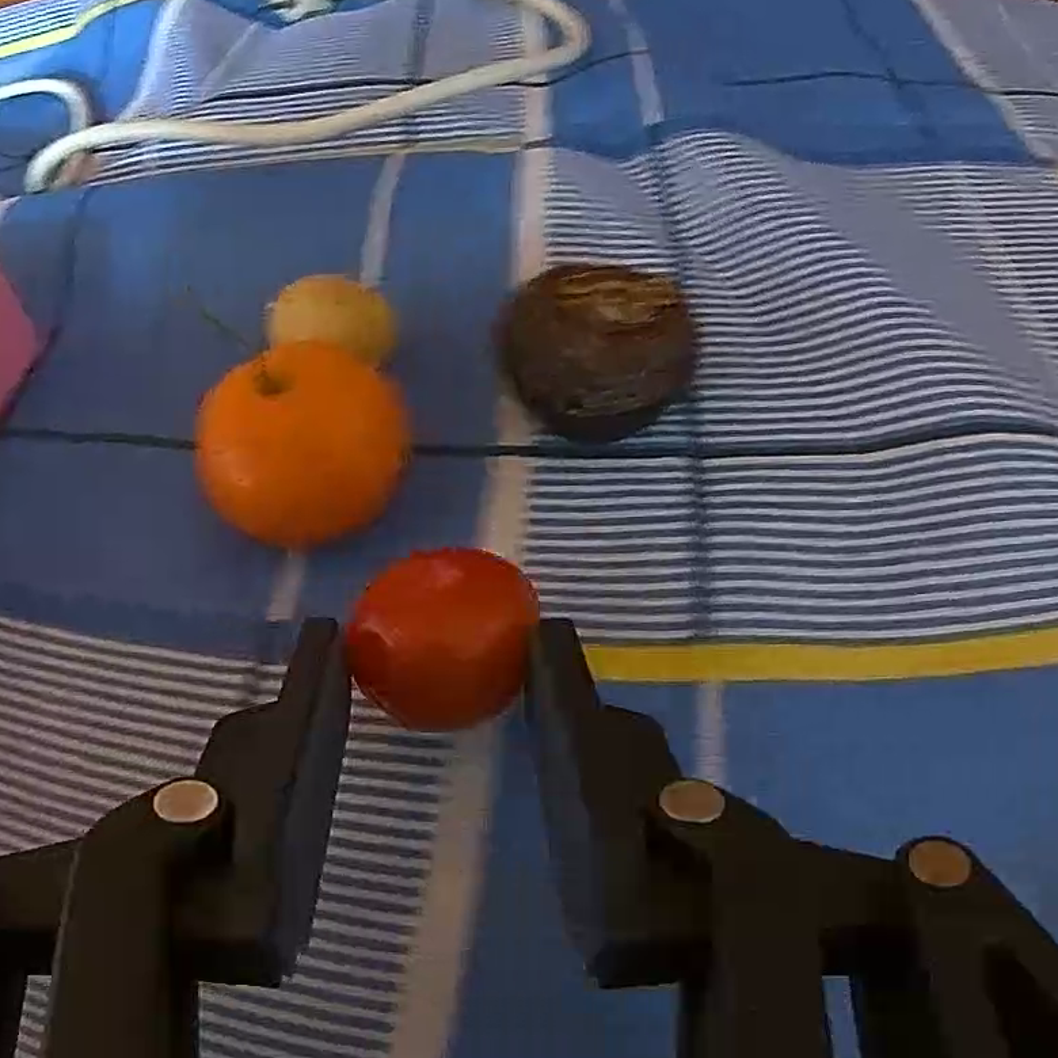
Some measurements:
Q: Compare the true physical dimensions of the red tomato at (444, 654) and the dark brown fruit at (597, 353). Which is smaller?
A: The red tomato
Q: The dark brown fruit at (597, 353) is the target. Which way does the small yellow fruit at (332, 315) have to move in the image to reach it, right or left?
A: Right
Q: Toward the dark brown fruit at (597, 353), how far does the red tomato at (444, 654) need to go in each camera direction: left/right, up/down, forward/back? In m, please.
A: Right by 0.030 meters, up by 0.045 meters, forward by 0.048 meters
Q: Which is it for the small yellow fruit at (332, 315) to reach the red tomato at (444, 654): farther from the camera, or closer to it?
A: Closer
Q: In the image, to move the small yellow fruit at (332, 315) to the red tomato at (444, 654), is the direction down or up?
A: Down
